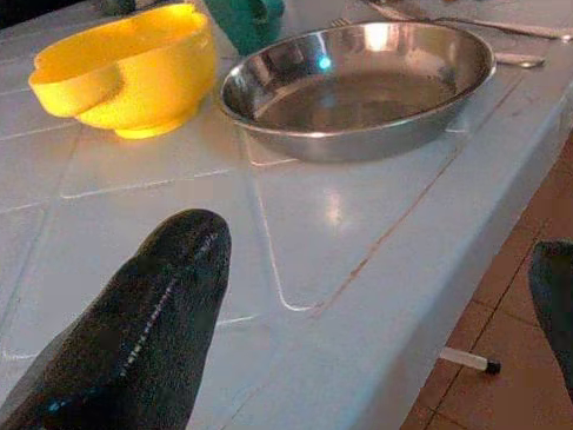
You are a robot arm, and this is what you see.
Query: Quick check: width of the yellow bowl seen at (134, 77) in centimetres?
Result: About 10.6 cm
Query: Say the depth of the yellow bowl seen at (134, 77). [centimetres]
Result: About 27.7 cm
